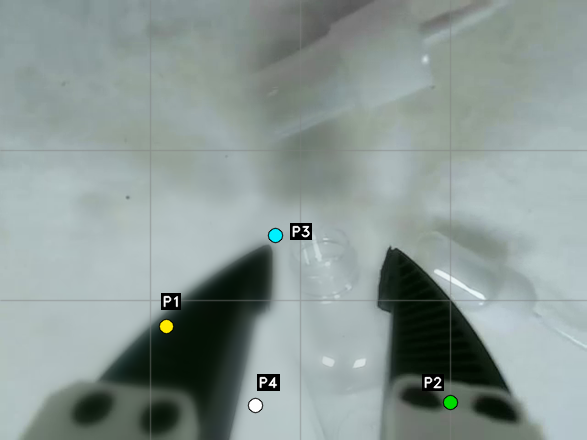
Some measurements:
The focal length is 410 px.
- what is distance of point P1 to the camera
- I'd say 0.099 meters.
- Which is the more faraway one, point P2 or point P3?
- I'd go with point P3.
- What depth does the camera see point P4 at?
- Maybe 0.185 meters.
